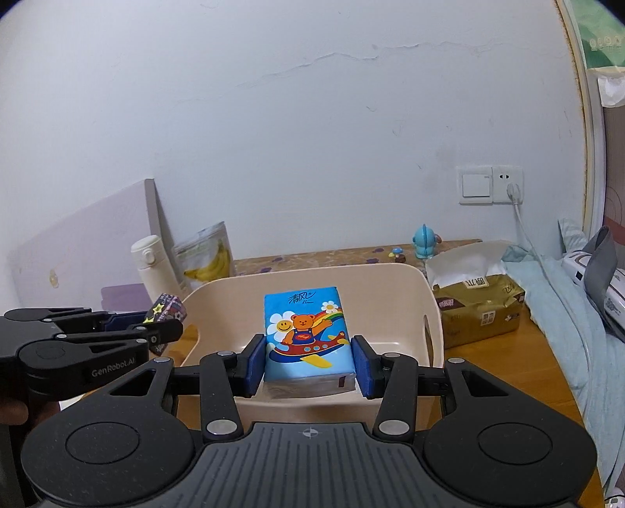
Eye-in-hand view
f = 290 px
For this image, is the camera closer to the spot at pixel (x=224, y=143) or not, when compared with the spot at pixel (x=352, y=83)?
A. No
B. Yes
A. No

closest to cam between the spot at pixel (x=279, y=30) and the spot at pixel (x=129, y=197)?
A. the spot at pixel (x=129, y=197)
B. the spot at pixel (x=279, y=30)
B. the spot at pixel (x=279, y=30)

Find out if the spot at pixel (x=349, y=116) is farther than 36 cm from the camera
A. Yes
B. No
A. Yes

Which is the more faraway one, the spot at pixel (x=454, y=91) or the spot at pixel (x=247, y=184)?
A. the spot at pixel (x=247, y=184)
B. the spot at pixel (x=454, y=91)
A. the spot at pixel (x=247, y=184)

